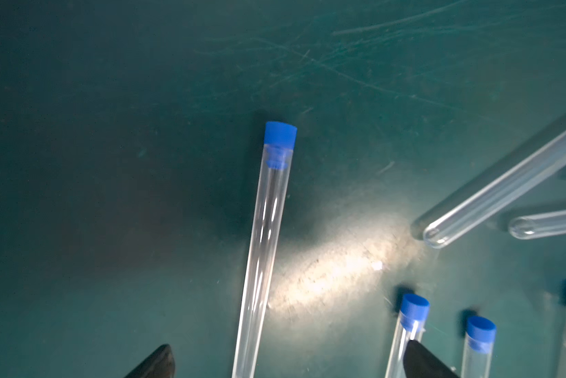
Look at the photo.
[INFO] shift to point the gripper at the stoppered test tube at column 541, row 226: 17.5 centimetres right; 0.7 centimetres up
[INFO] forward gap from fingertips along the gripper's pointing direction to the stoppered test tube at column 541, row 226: 7.4 centimetres
